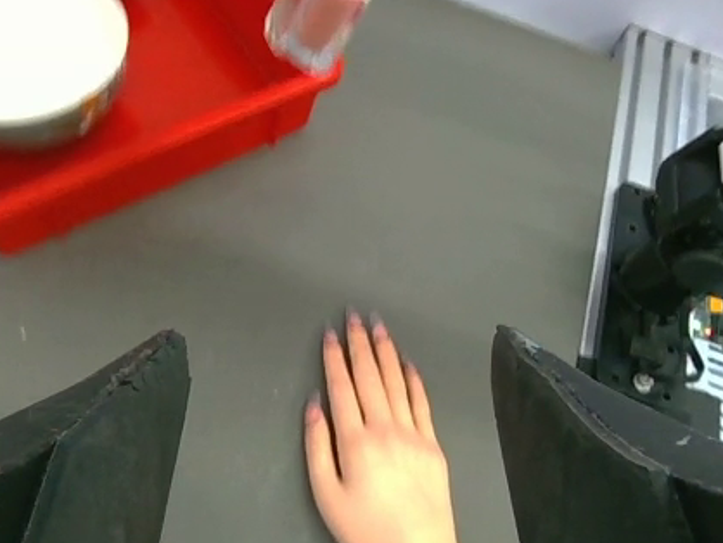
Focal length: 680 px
Relative to the camera, the surface at (x=272, y=396) sits at a depth of 457 mm.
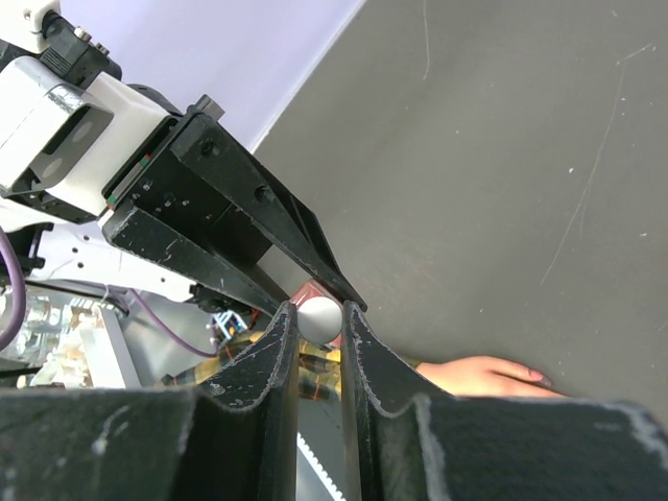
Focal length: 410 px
Relative to the camera, the surface at (x=529, y=365) sits at a depth of 481 mm.
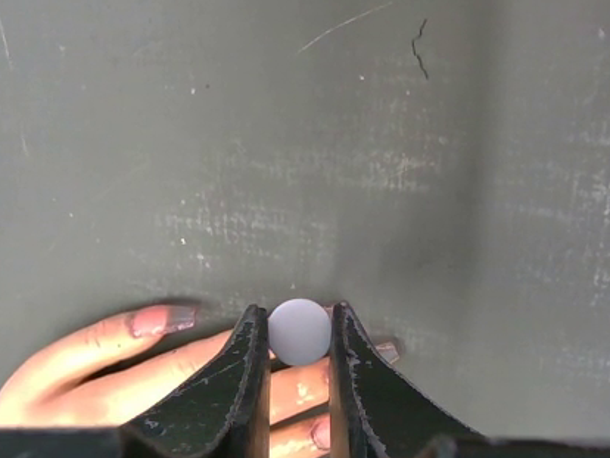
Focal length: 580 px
Relative to the camera, the surface at (x=598, y=102) sits at a depth of 152 mm.
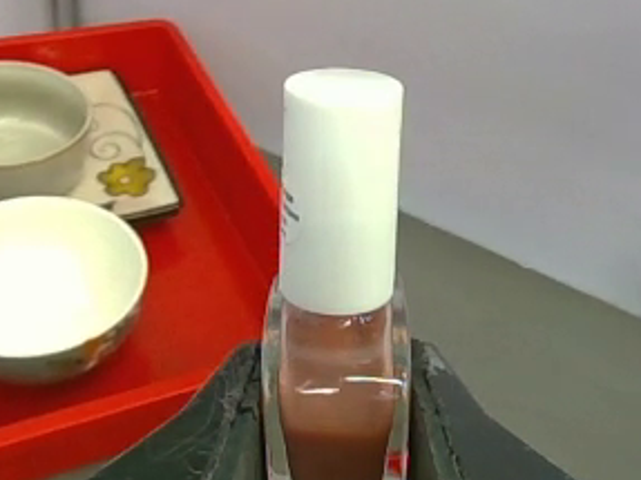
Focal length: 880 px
Relative to the camera, the surface at (x=568, y=74) sits at a depth of 722 mm.
